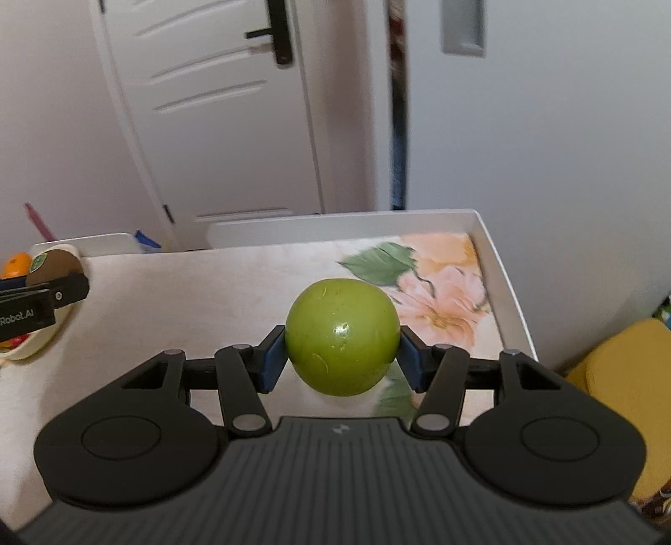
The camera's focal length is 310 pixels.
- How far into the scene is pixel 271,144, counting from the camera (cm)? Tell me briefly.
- Relative to the camera, pixel 271,144 sits at a depth of 113.7cm.
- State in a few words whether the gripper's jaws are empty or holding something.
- Holding a round fruit.
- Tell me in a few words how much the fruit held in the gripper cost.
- Can't tell from the photo.
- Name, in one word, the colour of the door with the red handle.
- White, but its handle is black.
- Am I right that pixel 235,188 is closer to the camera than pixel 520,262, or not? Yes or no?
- No
